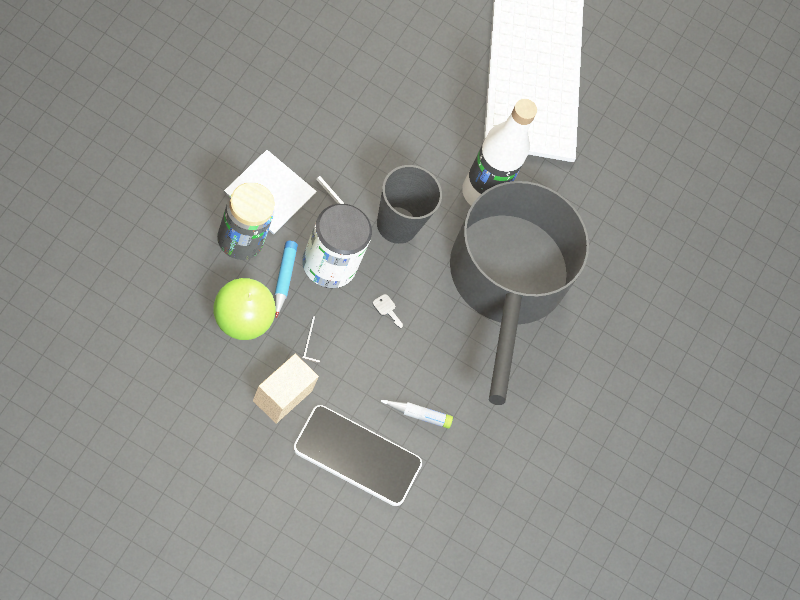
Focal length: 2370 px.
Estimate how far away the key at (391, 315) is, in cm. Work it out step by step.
Physical size ≈ 5.0 cm
Endpoints: (378, 298), (401, 327)
Size in the image = √((401 − 378)² + (327 − 298)²) = 37 px
Depth = focal length × physical size / size in the image = 2370 × 5.0 / 37 = 320.3 cm
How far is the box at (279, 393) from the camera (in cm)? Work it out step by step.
Physical size ≈ 8.1 cm
Endpoints: (262, 409), (308, 367)
Size in the image = √((308 − 262)² + (409 − 367)²) = 62 px
Depth = focal length × physical size / size in the image = 2370 × 8.1 / 62 = 309.6 cm
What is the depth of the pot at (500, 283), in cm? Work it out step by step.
Physical size ≈ 15.2 cm
Endpoints: (451, 255), (550, 312)
Size in the image = √((550 − 451)² + (312 − 255)²) = 114 px
Depth = focal length × physical size / size in the image = 2370 × 15.2 / 114 = 316.0 cm
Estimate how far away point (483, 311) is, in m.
3.17
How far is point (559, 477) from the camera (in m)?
3.10
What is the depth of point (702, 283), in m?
3.27
